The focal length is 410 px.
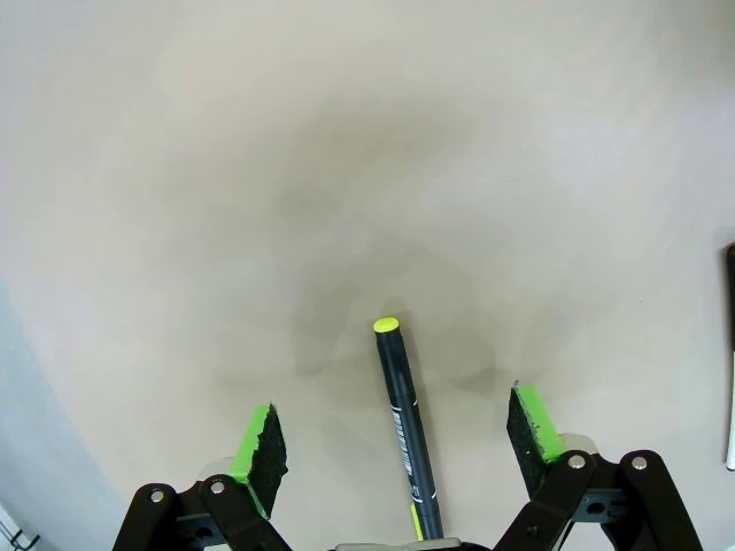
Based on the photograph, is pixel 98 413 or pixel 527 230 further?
pixel 98 413

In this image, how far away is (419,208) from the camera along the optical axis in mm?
142

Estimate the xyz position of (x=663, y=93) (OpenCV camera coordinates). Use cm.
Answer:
(11.0, -7.6, 11.7)

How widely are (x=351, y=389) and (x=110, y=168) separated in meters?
0.14

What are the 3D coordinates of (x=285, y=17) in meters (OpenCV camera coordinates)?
(-0.031, -0.099, 0.124)

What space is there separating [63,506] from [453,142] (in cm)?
37.6

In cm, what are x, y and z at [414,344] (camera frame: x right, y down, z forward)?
(1.6, 2.0, 15.9)

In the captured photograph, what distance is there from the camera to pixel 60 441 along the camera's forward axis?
0.684 feet

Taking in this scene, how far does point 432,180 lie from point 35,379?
256 millimetres

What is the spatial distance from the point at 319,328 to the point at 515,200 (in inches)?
3.46

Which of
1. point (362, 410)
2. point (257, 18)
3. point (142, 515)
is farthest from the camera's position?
point (362, 410)

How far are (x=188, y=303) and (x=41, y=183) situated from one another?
0.10m

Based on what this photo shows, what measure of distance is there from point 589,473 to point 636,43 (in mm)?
148

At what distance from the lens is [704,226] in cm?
13.1

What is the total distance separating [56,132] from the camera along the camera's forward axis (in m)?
0.14

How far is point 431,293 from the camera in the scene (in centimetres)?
15.2

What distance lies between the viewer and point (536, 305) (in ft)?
0.49

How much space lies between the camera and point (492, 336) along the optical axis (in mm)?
155

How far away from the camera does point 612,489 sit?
0.09m

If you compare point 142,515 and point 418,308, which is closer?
point 142,515

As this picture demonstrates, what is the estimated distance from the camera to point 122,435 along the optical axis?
196 millimetres

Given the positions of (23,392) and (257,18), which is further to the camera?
(23,392)

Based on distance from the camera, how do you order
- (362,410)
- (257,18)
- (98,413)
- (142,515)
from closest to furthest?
1. (142,515)
2. (257,18)
3. (362,410)
4. (98,413)
